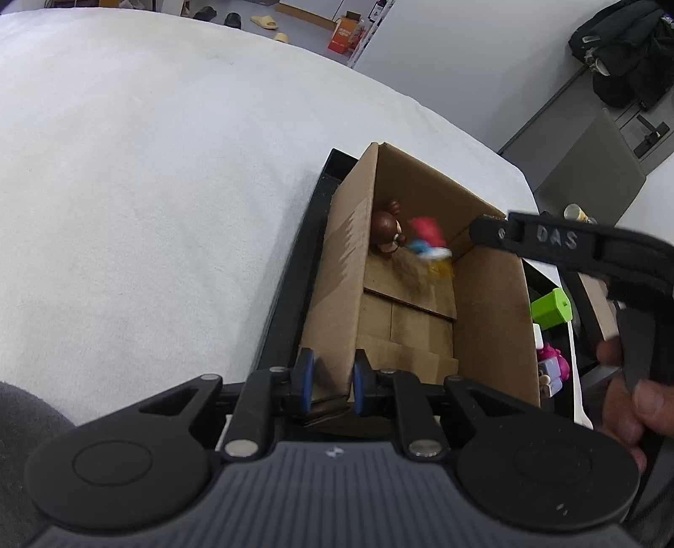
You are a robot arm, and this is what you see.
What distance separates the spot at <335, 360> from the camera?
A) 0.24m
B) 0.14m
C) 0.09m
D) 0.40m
B
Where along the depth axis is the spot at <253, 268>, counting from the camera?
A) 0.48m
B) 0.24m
B
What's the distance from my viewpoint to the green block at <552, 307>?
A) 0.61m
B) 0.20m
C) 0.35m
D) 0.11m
C
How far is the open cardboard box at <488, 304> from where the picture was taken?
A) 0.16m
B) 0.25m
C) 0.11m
B
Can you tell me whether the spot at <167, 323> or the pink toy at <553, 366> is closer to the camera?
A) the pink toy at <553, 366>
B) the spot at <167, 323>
B
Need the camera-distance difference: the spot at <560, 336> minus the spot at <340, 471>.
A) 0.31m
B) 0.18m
A
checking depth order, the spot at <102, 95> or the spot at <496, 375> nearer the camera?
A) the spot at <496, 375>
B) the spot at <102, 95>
A
